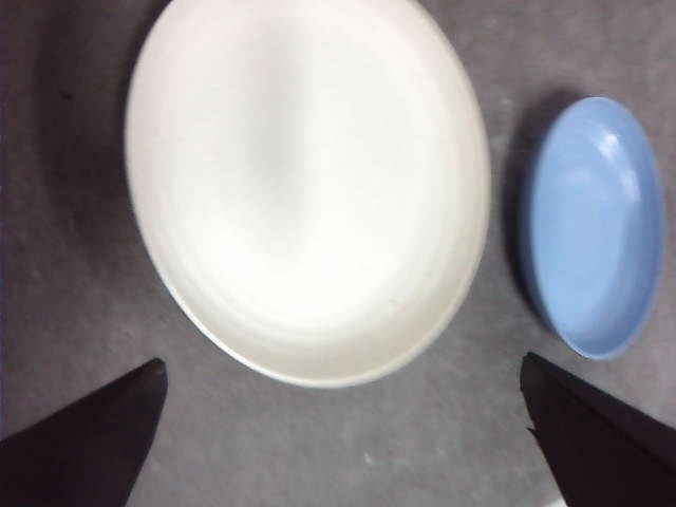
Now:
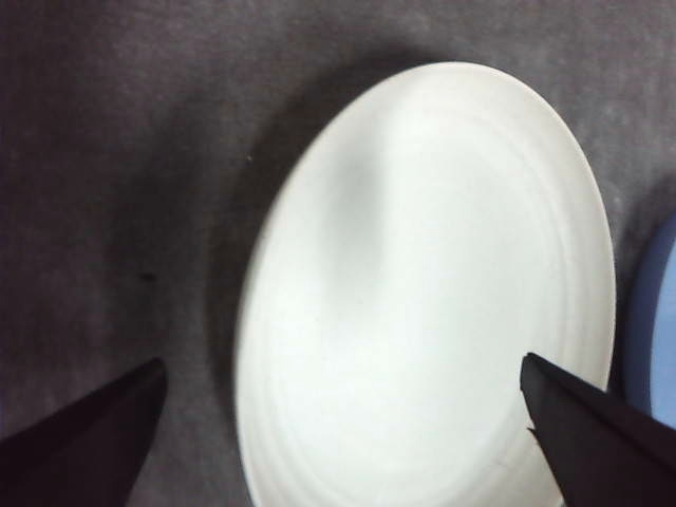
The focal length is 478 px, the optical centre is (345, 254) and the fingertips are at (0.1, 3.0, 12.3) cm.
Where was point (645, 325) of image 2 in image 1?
[529, 201]
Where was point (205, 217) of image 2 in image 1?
[110, 56]
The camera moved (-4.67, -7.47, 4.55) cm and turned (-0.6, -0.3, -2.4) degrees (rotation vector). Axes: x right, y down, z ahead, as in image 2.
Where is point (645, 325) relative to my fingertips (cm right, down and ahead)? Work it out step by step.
Same point in image 1: (529, 201)
Lens distortion: small
Corrected for the turn = (529, 201) rotated by (0.6, 0.3, 2.4) degrees = (534, 204)
Shift in y = 204 - 325 = -121 px
Pixels from centre = 204 - 254 = -50 px
Depth = (focal length * move down - pixels from centre * move ahead) / shift = (478 * (-7.47) - (-50) * 4.55) / (-121) = (-3570.66 - (-227.5)) / (-121) = -3343.16 / (-121) = 27.6 cm
Right of the camera = (x - centre x) * depth / focal length = (645 - 345) * 27.6 / 478 = 17.3 cm
Down from the camera = (y - centre y) * depth / focal length = (325 - 254) * 27.6 / 478 = 4.1 cm
Offset = (right, down, depth) - fingertips = (17.3, 4.1, 27.6) - (0.1, 3.0, 12.3) = (17.2, 1.1, 15.3) cm
Between the fingers? no
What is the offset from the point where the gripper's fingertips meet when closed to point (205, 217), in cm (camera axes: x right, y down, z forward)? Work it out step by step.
Same point in image 1: (110, 56)
Lens distortion: small
Corrected for the turn = (110, 56) rotated by (0.6, 0.3, 2.4) degrees = (121, 41)
Shift in y = 41 - 217 = -176 px
Pixels from centre = 41 - 254 = -213 px
Depth = (focal length * move down - pixels from centre * move ahead) / shift = (478 * (-7.47) - (-213) * 4.55) / (-176) = (-3570.66 - (-969.15)) / (-176) = -2601.51 / (-176) = 14.8 cm
Right of the camera = (x - centre x) * depth / focal length = (205 - 345) * 14.8 / 478 = -4.3 cm
Down from the camera = (y - centre y) * depth / focal length = (217 - 254) * 14.8 / 478 = -1.1 cm
Offset = (right, down, depth) - fingertips = (-4.3, -1.1, 14.8) - (0.1, 3.0, 12.3) = (-4.4, -4.1, 2.5) cm
Between the fingers? no
